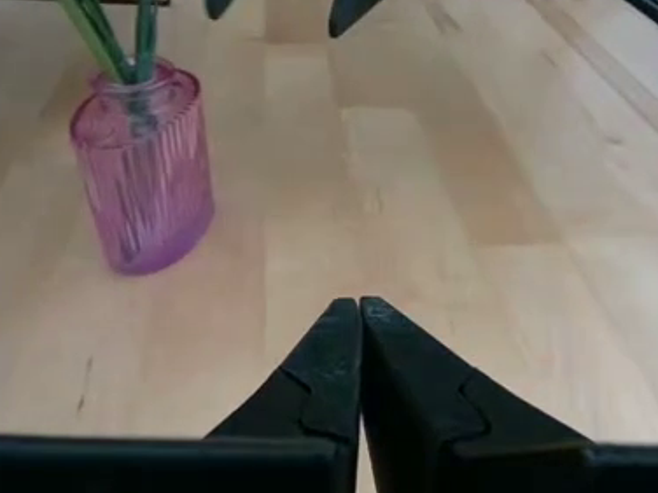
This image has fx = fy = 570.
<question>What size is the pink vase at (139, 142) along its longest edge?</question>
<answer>78 millimetres</answer>
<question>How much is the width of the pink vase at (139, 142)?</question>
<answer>54 millimetres</answer>
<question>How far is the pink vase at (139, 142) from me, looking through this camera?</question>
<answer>224 millimetres</answer>
